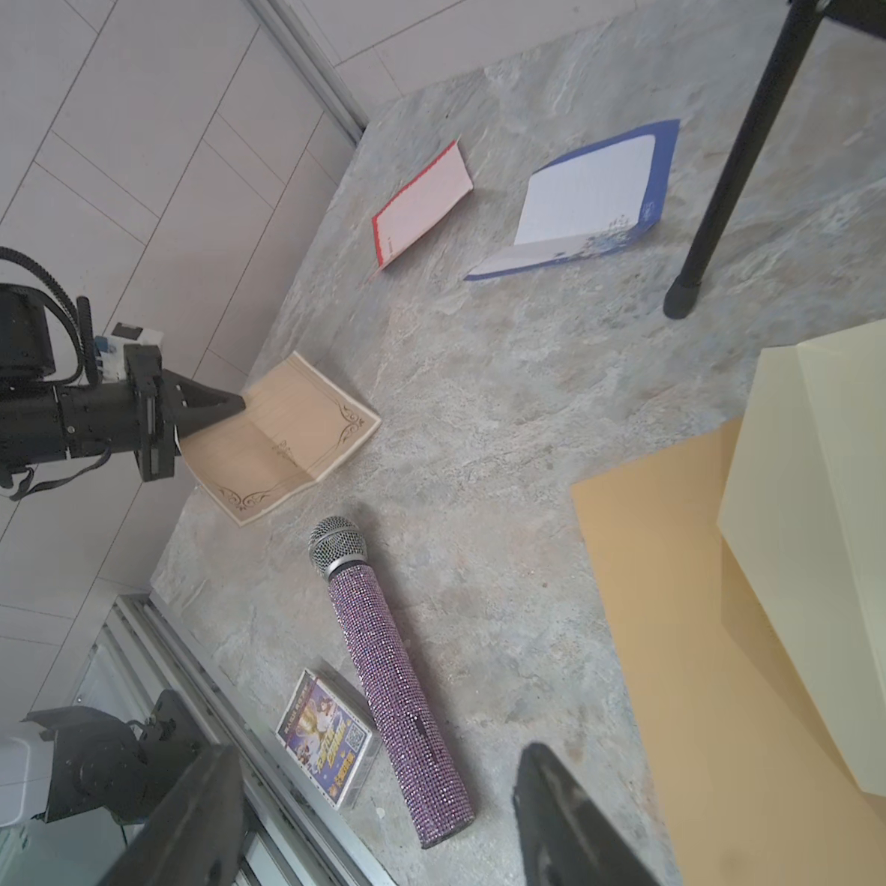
- How far must the end effector travel sideways and vertically to aim directly at the brown envelope seen at (777, 829)? In inches, please. Round it. Leave out the unit. Count right and down as positive.
= +7, +6
- What's the remaining forward stroke to the brown envelope seen at (777, 829)? In inches, please. Round it. Leave out the unit.
= 3
